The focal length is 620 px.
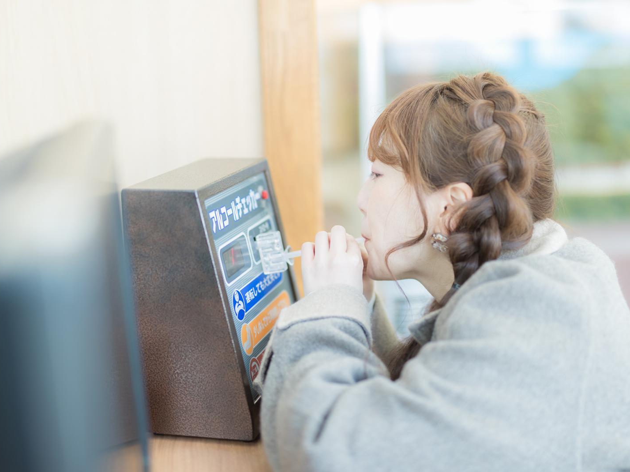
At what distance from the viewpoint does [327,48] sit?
5.56ft

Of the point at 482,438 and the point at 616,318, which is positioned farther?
the point at 616,318

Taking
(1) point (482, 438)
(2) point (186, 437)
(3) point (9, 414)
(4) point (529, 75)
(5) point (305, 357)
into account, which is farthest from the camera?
(4) point (529, 75)

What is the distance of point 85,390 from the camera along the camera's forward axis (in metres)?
0.32

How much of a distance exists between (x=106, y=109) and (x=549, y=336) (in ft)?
1.90

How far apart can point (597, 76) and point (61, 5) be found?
3.12 m

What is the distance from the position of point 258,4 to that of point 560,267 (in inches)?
28.5

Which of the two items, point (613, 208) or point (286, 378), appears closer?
point (286, 378)

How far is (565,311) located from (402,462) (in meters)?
0.22

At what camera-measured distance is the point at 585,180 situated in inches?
133

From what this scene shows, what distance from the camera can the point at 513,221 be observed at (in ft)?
2.40

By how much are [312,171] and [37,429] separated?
0.92 metres

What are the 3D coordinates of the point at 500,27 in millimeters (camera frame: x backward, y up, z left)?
(-2659, 889, -792)

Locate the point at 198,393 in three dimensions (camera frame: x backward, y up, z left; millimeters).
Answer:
(-781, -197, 145)

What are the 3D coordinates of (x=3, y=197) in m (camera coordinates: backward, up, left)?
(-0.31, 0.02, 0.15)

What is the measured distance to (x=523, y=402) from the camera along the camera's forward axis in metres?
0.59

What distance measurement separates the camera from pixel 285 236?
1.05 metres

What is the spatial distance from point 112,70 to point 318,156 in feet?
1.52

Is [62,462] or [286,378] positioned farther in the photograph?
[286,378]

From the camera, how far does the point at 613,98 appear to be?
3235mm

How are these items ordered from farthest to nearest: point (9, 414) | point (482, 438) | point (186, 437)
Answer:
1. point (186, 437)
2. point (482, 438)
3. point (9, 414)

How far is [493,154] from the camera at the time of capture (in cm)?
75

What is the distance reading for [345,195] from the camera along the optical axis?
2015mm
